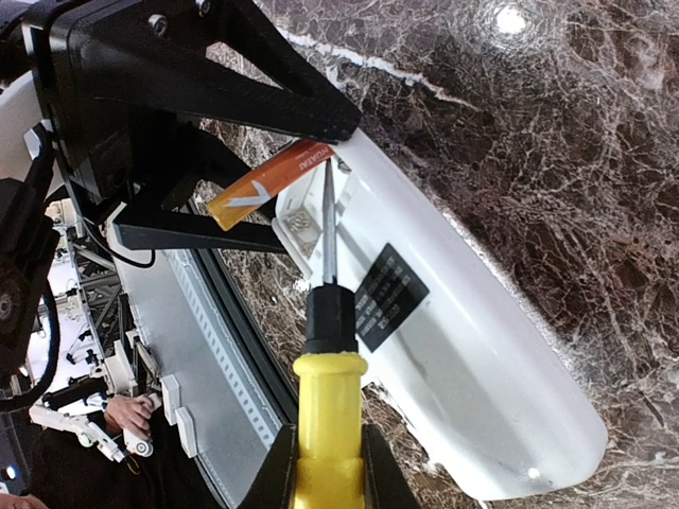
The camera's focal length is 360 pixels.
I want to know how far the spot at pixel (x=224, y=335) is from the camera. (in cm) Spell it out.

thirty-five centimetres

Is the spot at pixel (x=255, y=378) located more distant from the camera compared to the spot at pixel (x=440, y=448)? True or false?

true

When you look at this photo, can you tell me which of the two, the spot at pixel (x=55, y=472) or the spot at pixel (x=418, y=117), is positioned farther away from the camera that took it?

the spot at pixel (x=55, y=472)

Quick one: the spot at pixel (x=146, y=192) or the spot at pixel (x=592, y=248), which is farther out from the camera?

the spot at pixel (x=146, y=192)

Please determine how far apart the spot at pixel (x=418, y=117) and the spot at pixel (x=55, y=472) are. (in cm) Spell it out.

one hundred three centimetres

